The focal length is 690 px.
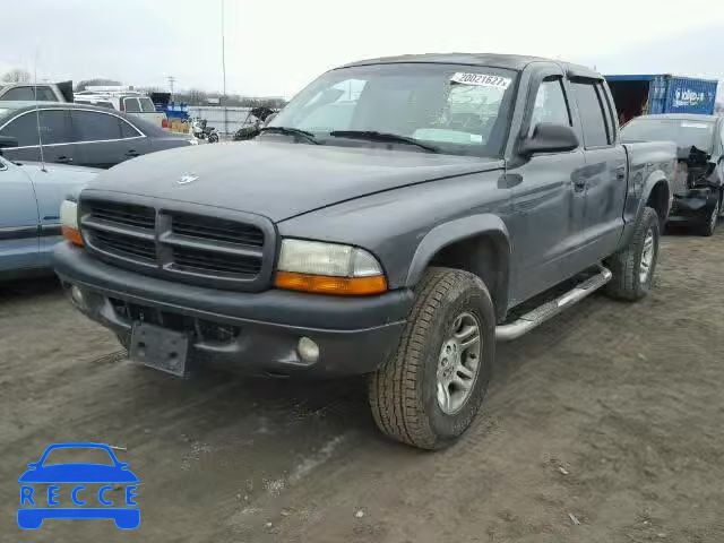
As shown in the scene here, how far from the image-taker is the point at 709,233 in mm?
9852

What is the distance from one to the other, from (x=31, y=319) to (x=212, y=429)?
241 cm

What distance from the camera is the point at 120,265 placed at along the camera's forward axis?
10.4 ft

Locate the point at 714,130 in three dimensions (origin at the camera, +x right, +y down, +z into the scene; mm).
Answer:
(5180, -2070, 10188)

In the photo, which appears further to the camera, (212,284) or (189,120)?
(189,120)

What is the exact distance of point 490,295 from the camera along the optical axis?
143 inches

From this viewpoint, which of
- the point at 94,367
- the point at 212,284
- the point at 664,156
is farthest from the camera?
the point at 664,156

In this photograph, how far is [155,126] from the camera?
9.30m

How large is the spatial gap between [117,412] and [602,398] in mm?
2691

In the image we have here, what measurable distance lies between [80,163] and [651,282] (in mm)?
6452

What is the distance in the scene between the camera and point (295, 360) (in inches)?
110

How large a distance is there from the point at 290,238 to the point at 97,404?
5.57 feet

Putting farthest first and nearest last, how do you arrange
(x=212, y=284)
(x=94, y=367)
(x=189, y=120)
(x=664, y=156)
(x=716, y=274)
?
(x=189, y=120), (x=716, y=274), (x=664, y=156), (x=94, y=367), (x=212, y=284)

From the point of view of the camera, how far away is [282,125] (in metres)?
4.39

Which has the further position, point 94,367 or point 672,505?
point 94,367

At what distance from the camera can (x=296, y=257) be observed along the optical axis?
271 centimetres

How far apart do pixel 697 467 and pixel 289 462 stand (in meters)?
1.90

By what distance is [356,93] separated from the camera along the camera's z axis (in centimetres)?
429

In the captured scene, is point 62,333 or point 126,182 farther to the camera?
point 62,333

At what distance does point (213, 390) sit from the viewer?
3.89 meters

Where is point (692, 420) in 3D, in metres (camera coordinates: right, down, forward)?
(1.79, 0.80, 3.75)

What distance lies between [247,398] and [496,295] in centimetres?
147

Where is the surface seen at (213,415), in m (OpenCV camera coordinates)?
(-0.77, 0.75, 3.59)
